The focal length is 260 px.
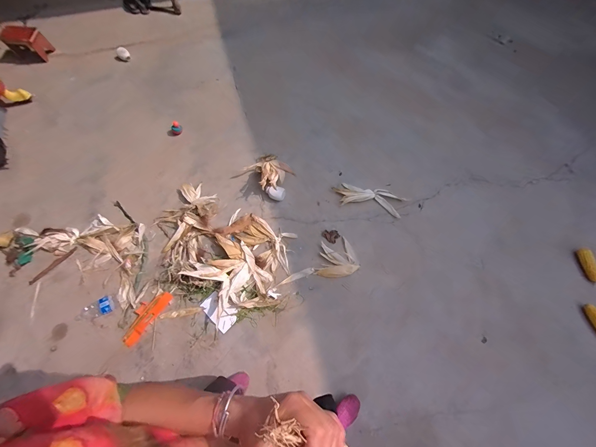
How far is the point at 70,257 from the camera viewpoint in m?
1.460

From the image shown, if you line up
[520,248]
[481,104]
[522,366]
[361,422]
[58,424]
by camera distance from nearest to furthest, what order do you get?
1. [58,424]
2. [361,422]
3. [522,366]
4. [520,248]
5. [481,104]

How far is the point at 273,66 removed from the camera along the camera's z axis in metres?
1.621

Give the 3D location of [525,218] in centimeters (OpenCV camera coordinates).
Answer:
(144.7, -3.4, 165.7)

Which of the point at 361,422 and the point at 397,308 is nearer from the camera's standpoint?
the point at 361,422

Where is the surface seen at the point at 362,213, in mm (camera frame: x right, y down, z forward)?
(380, -58, 1528)

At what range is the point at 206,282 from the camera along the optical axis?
1.302 m

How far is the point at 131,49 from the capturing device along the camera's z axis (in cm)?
218.2

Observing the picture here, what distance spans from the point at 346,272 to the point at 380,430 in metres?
0.668

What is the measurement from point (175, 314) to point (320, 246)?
0.826 meters

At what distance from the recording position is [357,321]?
1.284 metres

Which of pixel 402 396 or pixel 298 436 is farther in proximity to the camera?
pixel 402 396

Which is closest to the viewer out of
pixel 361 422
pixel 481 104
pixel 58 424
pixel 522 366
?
pixel 58 424

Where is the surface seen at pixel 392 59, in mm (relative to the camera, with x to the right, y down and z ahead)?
(673, -1163, 1849)

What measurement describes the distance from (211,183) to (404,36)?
1.810 metres

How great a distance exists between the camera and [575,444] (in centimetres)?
108.5

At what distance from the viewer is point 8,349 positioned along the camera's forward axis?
4.218 feet

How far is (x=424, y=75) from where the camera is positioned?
191.5 centimetres

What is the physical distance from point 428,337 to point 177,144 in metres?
1.877

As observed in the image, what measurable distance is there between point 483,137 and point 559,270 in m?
0.991

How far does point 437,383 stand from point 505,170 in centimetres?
149.8

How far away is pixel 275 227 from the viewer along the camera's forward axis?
4.913 ft

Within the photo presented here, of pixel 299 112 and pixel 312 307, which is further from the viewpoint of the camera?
pixel 299 112
